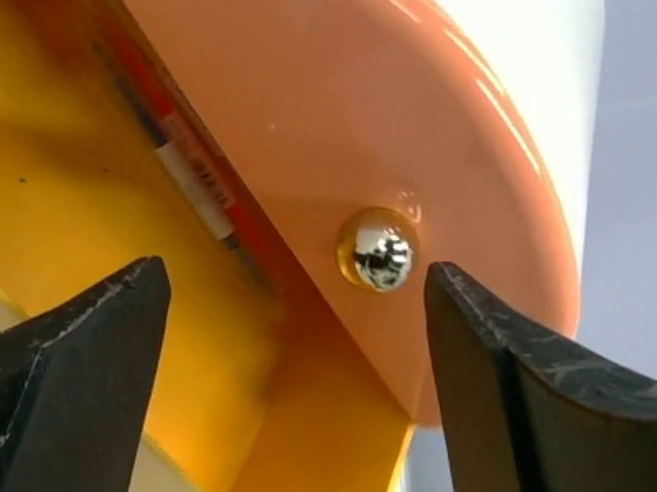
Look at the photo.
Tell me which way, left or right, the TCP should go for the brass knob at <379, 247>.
right
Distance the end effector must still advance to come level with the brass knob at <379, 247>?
0.017 m
